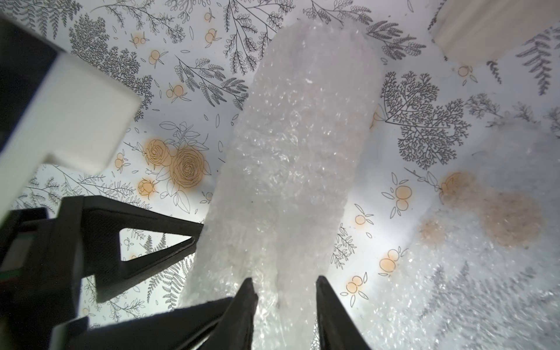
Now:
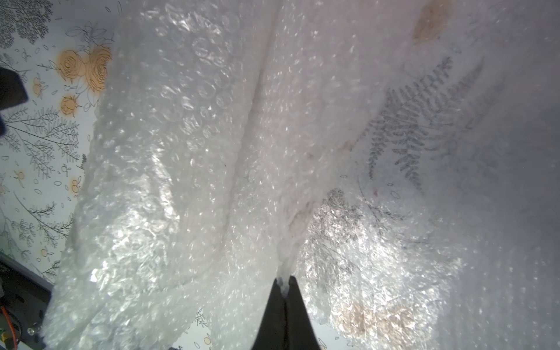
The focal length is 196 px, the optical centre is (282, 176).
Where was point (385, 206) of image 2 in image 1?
out of view
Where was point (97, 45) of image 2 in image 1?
[187, 144]
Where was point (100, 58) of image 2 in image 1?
[187, 156]
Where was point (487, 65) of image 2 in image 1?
out of view
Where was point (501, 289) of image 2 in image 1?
out of view
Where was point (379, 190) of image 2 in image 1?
out of view
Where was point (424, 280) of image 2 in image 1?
out of view
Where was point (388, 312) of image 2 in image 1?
out of view
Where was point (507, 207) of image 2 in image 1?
out of view
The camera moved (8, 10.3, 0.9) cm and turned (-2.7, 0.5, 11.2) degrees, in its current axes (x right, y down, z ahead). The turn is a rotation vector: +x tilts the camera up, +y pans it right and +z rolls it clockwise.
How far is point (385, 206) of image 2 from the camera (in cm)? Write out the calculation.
Match in image 1: out of view, so can't triangulate
Depth by eye ≈ 16.4 cm
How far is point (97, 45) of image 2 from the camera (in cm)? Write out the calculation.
Match in image 1: (187, 144)
Lens distortion: small, but non-square pixels can throw off triangulation
Depth by eye ≈ 19.9 cm
